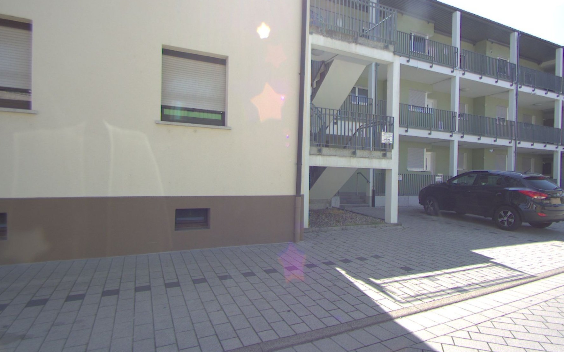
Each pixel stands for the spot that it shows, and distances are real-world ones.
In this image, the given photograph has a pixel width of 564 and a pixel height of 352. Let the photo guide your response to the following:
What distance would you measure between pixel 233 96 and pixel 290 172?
6.26ft

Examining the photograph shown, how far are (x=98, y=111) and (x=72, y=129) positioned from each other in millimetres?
478

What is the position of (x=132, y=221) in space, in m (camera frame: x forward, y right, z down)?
(5.47, -2.55, 0.75)

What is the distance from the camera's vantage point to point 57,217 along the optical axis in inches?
199

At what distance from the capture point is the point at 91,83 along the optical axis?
5.21 metres

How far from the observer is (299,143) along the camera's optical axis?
6.83 metres

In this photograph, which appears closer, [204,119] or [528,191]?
[204,119]

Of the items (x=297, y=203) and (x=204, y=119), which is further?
(x=297, y=203)

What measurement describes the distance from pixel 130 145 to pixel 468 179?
1126cm

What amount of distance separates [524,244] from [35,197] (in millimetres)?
9291

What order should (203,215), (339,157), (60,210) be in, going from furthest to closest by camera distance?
(339,157) > (203,215) > (60,210)

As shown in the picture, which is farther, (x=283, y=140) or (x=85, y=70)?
(x=283, y=140)

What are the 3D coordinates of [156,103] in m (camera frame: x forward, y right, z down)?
(5.62, -2.21, -1.22)

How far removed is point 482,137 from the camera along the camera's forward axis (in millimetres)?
16208

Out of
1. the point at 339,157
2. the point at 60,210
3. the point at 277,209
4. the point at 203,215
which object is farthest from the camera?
the point at 339,157

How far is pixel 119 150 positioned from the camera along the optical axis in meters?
5.42

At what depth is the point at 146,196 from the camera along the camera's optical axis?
18.3 ft

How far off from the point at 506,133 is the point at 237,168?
57.2 ft

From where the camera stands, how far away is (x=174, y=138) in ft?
18.9

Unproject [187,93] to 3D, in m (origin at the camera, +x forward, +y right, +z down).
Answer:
(5.99, -1.77, -1.49)

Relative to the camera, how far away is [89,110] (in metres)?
5.23

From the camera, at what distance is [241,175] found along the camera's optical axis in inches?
248

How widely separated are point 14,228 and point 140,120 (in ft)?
7.89
